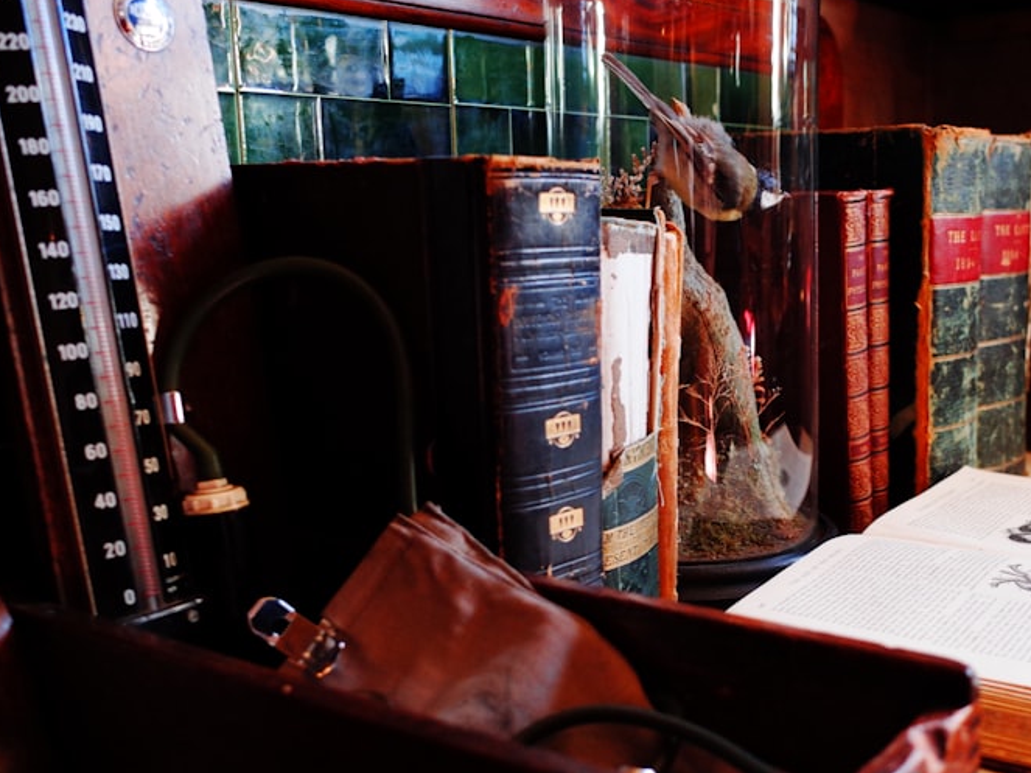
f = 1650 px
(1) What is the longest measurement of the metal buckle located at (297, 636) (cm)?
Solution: about 3.2 centimeters
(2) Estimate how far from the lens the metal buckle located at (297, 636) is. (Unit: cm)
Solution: about 53.8 centimeters
